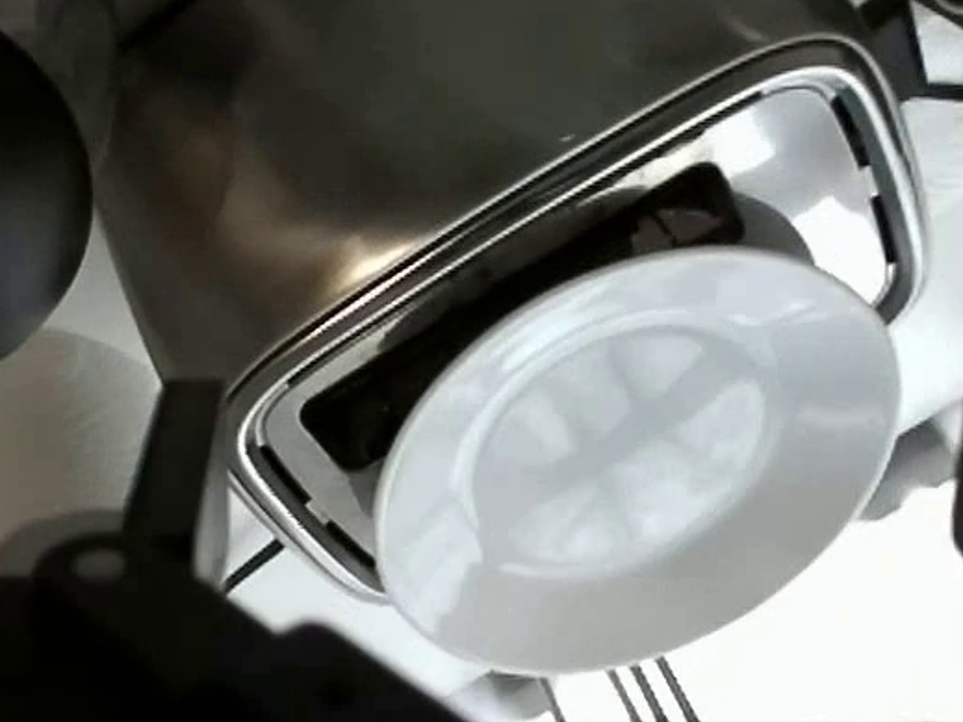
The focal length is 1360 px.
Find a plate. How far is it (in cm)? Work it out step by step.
Position in the image: (635, 461)
Opposite edges: (390, 600), (881, 320)
Apparent size = sqrt((881 - 390)^2 + (600 - 320)^2) = 565 px
Actual size: about 17.0 cm
Depth = focal length * actual size / apparent size = 1360 * 17.0 / 565 = 40.9 cm
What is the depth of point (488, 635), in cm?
45.3
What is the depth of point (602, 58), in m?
0.388
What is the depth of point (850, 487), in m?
0.445
